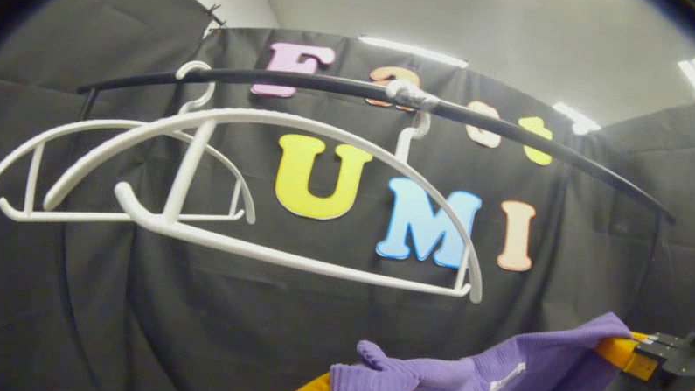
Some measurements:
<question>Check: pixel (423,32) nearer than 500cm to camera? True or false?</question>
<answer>True</answer>
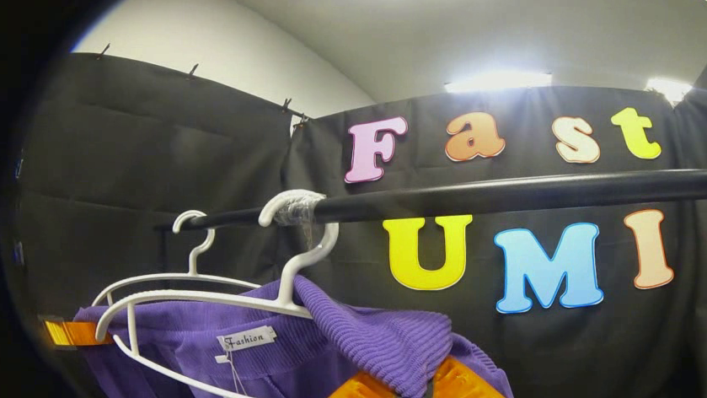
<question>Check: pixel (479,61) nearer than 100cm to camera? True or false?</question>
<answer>False</answer>
